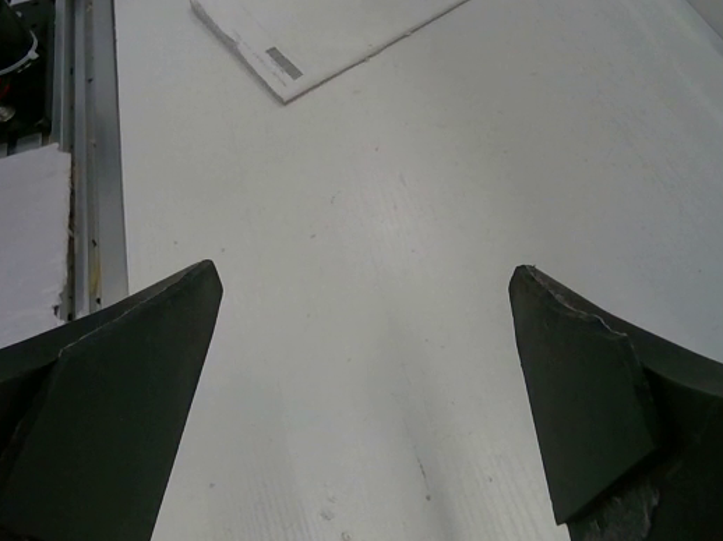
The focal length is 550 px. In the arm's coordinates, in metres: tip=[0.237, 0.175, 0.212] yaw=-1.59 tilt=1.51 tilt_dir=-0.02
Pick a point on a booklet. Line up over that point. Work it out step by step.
Booklet: pixel (352, 7)
Spot straight below the gripper: (395, 447)
Error right in the picture ≈ -0.039 m
Error up in the picture ≈ 0.400 m
Picture right, in the arm's axes = (cos(yaw), sin(yaw)) = (cos(-1.59), sin(-1.59)) = (-0.019, -1.000)
Picture up, in the arm's axes = (-sin(yaw), cos(yaw)) = (1.000, -0.019)
Move = error right × picture right + error up × picture up = -0.039 × (-0.019, -1.000) + 0.400 × (1.000, -0.019) = (0.401, 0.031) m
Goal = tip + move = (0.237, 0.175) + (0.401, 0.031) = (0.638, 0.206) m
Length of the move = √(0.401² + 0.031²) = 0.402 m
Lined up to begin with (within 0.02 m)? 0.402 ≥ 0.02, so no
